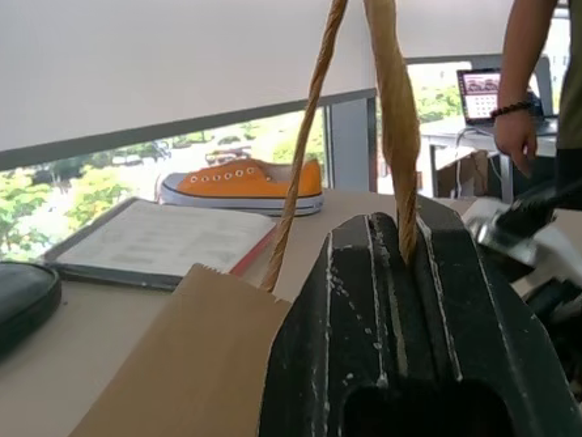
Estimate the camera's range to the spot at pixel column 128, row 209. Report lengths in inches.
About 27.4 in.
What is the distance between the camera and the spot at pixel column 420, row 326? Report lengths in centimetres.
About 6.3 cm.
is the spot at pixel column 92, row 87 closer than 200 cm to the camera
Yes.
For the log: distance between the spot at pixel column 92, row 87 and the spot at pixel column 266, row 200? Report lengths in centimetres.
About 37.9 cm.
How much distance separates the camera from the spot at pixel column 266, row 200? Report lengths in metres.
About 0.748 m.
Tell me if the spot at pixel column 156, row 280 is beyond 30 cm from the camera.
Yes.
